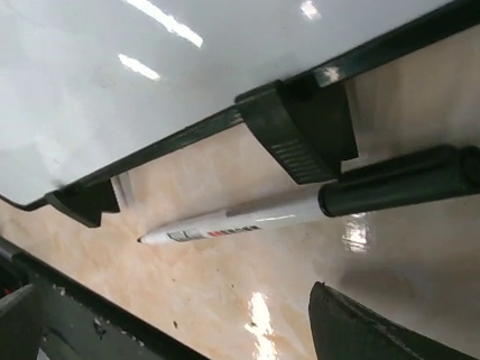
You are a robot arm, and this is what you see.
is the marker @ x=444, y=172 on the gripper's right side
Yes.
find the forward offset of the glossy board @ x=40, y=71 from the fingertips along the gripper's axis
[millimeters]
58 mm.
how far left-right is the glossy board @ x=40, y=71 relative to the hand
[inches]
1.8 in to the left.
